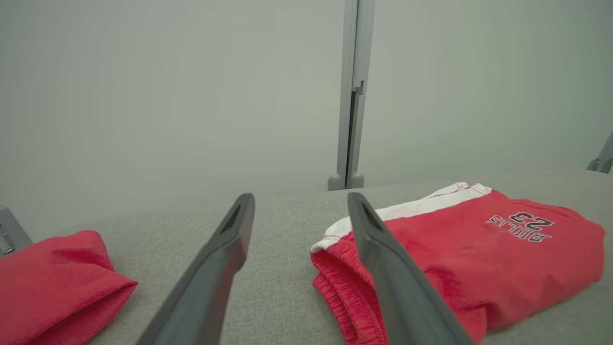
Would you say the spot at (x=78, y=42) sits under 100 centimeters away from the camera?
Yes
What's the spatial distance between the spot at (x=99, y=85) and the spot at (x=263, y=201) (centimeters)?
49.7 centimeters
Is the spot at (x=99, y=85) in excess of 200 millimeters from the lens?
Yes
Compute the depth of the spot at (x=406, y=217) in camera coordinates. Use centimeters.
26.9 centimeters
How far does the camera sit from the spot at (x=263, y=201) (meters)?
0.370 meters
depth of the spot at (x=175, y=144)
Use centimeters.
60.4 centimeters
